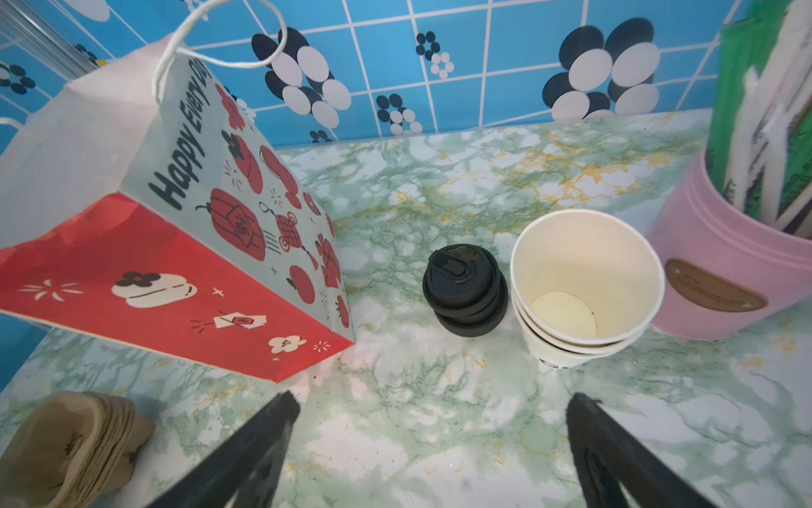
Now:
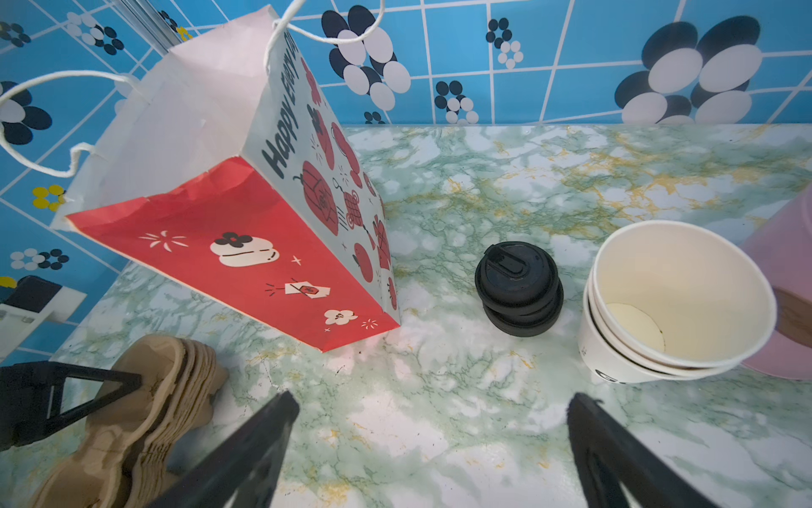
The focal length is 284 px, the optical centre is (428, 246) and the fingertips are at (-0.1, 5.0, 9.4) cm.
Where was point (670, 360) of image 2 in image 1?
[584, 341]
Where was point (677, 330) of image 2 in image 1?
[603, 310]
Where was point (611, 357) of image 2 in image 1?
[540, 345]
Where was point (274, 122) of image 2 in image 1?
[167, 153]
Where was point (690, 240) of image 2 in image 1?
[592, 224]
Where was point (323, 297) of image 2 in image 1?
[261, 326]
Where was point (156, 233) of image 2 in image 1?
[38, 284]
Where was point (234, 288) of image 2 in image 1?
[154, 330]
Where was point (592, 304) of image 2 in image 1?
[514, 297]
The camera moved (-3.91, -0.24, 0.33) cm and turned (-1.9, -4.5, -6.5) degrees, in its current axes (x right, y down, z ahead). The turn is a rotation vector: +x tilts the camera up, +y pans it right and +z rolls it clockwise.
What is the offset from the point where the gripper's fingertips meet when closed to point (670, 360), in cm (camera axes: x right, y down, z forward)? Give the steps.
Match in image 1: (584, 341)
Lens distortion: small
Corrected for the turn = (584, 341) rotated by (1.9, 4.5, 6.5) degrees = (600, 354)
Shift in x = 600 - 670 = -70 px
Pixels from centre = 600 - 428 = 172 px
Depth = (focal length * move right - pixels from centre * move ahead) / shift = (284 * (-3.91) - 172 * 0.33) / (-70) = (-1110.44 - 56.76) / (-70) = -1167.2 / (-70) = 16.7 cm
Right of the camera ≈ 14.2 cm
Down from the camera ≈ 6.3 cm
From the fingertips = (right, down, depth) - fingertips = (14.2, 6.3, 16.7) - (-0.1, 5.0, 9.4) = (14.3, 1.3, 7.3) cm
Between the fingers? no
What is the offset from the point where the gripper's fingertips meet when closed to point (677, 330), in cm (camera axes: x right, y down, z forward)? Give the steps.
Match in image 1: (603, 310)
Lens distortion: small
Corrected for the turn = (603, 310) rotated by (1.9, 4.5, 6.5) degrees = (625, 325)
Shift in x = 625 - 677 = -52 px
Pixels from centre = 625 - 428 = 197 px
Depth = (focal length * move right - pixels from centre * move ahead) / shift = (284 * (-3.91) - 197 * 0.33) / (-52) = (-1110.44 - 65.01) / (-52) = -1175.45 / (-52) = 22.6 cm
Right of the camera ≈ 19.8 cm
Down from the camera ≈ 6.3 cm
From the fingertips = (right, down, depth) - fingertips = (19.8, 6.3, 22.6) - (-0.1, 5.0, 9.4) = (19.9, 1.3, 13.2) cm
Between the fingers? no
